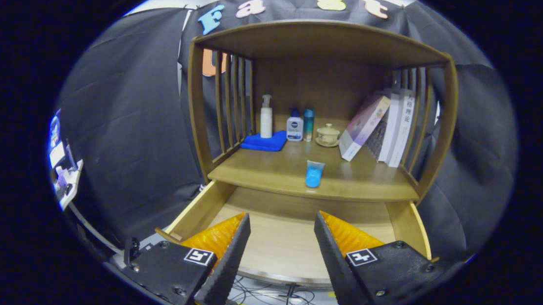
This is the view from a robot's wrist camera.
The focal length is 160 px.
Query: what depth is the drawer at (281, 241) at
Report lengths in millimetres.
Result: About 305 millimeters
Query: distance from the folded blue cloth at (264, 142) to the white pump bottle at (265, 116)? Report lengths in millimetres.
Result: About 122 millimeters
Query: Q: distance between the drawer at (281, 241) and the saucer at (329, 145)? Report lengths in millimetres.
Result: About 379 millimeters
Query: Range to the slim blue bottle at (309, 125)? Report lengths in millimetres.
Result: About 558 millimeters
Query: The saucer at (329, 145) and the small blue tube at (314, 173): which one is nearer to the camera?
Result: The small blue tube
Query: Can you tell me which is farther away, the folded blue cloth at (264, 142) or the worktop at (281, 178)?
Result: The folded blue cloth
